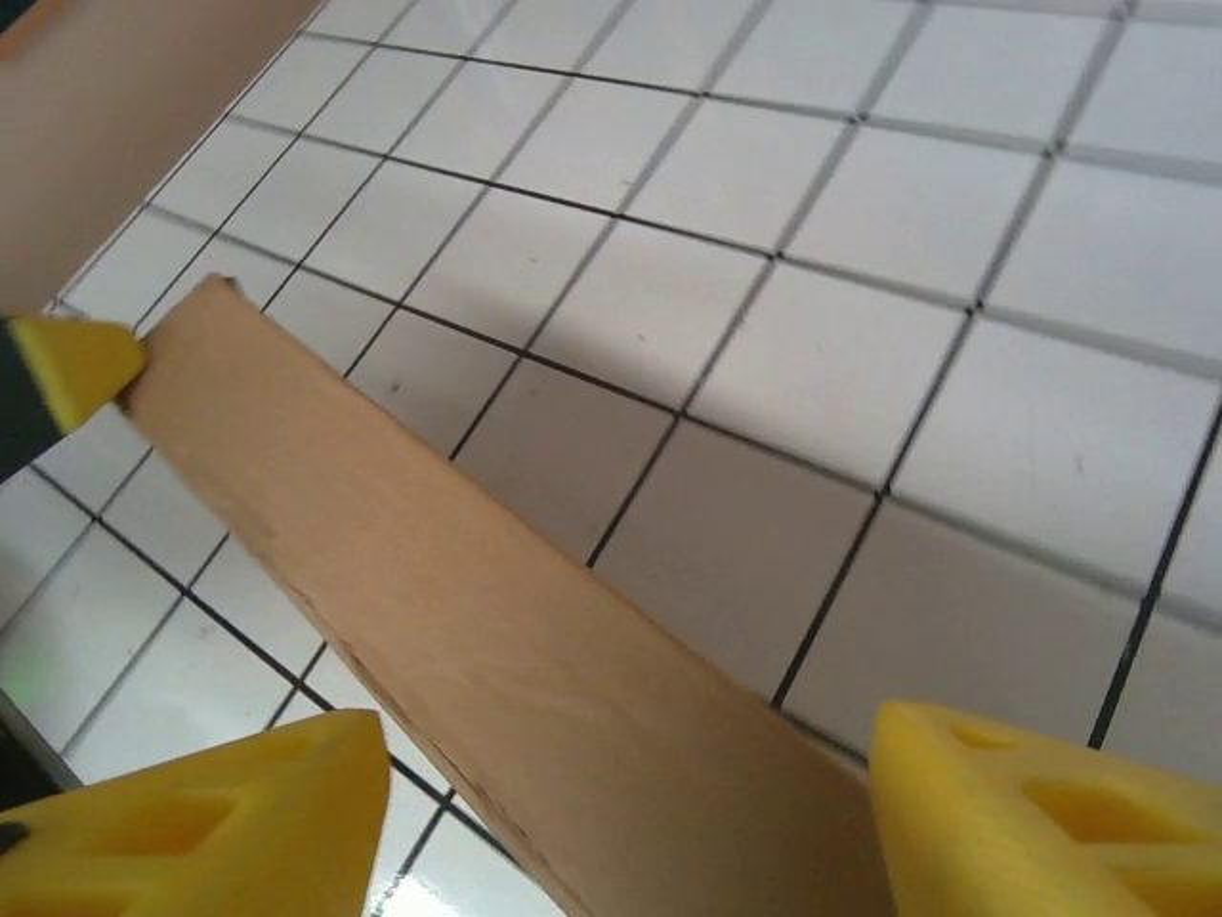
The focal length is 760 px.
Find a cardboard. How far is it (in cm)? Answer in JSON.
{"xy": [634, 778], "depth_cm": 14.3}
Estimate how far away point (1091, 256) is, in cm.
33.3
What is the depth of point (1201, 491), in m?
0.279
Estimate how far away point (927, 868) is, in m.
0.077
